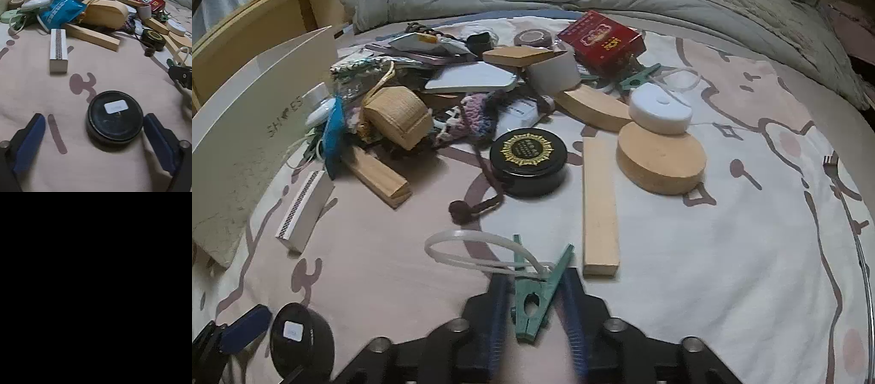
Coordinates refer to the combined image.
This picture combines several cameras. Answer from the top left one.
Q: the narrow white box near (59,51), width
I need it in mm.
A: 19 millimetres
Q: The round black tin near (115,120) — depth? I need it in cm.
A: 10.7 centimetres
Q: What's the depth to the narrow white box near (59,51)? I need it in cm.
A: 14.6 centimetres
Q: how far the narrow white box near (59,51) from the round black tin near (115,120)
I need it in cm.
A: 9.0 centimetres
